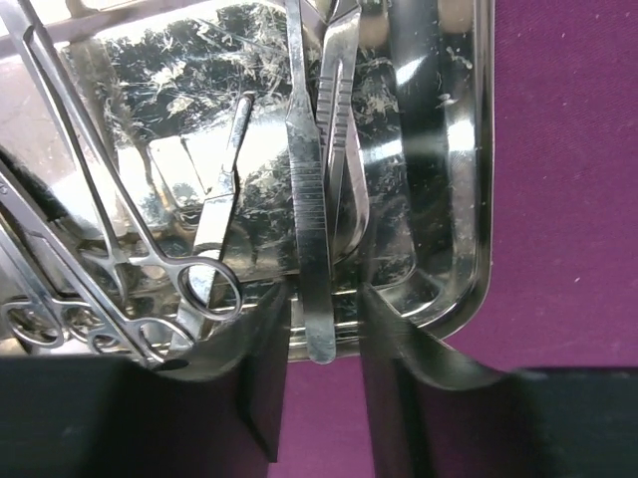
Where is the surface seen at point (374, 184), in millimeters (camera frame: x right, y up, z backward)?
(15, 19, -123)

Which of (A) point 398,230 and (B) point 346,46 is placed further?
(A) point 398,230

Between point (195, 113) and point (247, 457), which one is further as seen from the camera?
point (195, 113)

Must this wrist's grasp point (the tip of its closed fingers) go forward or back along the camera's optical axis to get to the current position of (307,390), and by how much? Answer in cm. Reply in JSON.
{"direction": "forward", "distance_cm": 3.3}

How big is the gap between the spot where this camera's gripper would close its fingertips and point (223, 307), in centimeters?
4.0

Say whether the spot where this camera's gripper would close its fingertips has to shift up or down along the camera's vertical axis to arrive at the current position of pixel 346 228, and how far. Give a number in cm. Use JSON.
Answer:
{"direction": "up", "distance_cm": 2.3}

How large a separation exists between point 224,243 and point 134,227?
0.032m

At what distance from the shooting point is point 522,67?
4.05 inches

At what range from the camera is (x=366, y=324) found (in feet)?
0.353

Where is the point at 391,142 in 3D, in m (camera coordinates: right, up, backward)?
(0.019, 0.030, -0.115)

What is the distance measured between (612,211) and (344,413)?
0.466 ft

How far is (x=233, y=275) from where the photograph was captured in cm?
14.2

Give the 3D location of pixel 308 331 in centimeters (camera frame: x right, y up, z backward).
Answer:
(-0.7, -3.1, -14.0)

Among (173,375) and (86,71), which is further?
(86,71)

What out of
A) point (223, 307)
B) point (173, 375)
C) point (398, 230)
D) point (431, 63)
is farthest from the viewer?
point (223, 307)

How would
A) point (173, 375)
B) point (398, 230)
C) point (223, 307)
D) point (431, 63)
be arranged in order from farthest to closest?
point (223, 307) > point (398, 230) > point (431, 63) > point (173, 375)

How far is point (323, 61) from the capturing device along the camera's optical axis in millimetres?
103

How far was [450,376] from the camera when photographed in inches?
1.60

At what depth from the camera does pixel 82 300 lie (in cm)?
15.6

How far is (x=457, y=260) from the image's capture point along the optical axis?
0.134 meters

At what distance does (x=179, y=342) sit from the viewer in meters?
0.160

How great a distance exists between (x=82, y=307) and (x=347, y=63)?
0.138 meters

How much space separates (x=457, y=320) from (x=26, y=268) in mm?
163

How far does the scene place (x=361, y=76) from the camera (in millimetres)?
106

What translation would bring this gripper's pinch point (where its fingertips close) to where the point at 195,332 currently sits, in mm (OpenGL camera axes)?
(-51, -17, -8)

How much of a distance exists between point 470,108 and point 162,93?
0.085m

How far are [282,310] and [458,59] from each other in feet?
0.271
